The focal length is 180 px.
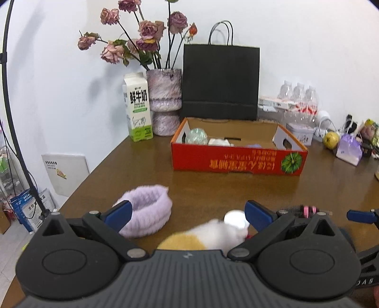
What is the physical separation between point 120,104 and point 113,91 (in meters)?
0.066

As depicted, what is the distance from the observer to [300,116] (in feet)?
1.963

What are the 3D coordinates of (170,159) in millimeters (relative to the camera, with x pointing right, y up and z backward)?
(-50, -4, -475)

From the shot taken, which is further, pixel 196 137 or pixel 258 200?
pixel 196 137

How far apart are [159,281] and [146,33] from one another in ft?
1.739

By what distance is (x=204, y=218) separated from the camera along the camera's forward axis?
0.284 meters

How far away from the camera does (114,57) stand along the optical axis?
0.416m

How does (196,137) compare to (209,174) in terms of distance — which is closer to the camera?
(209,174)

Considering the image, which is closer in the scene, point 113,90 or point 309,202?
point 309,202

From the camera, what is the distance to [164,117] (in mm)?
605

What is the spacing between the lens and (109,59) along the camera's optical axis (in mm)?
412

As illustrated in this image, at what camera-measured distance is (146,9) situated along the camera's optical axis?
51.1 centimetres

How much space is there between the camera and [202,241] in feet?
0.589

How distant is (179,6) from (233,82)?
1.273 feet

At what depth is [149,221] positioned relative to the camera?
0.227 meters

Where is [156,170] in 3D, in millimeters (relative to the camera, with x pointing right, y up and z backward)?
(-78, -31, -422)

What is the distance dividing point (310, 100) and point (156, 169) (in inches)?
25.92
